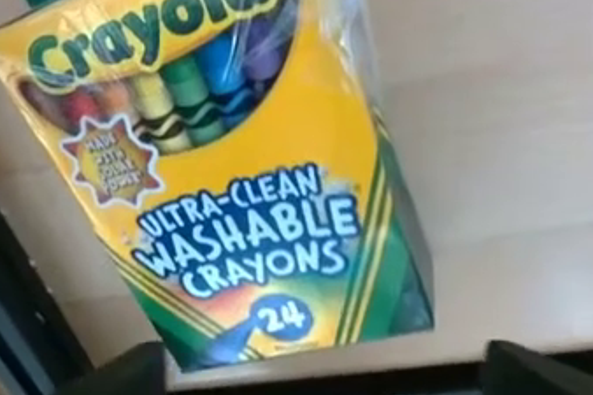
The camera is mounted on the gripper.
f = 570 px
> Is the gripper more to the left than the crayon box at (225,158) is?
no
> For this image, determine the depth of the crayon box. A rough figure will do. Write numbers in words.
twelve centimetres
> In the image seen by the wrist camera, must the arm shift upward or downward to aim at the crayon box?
up
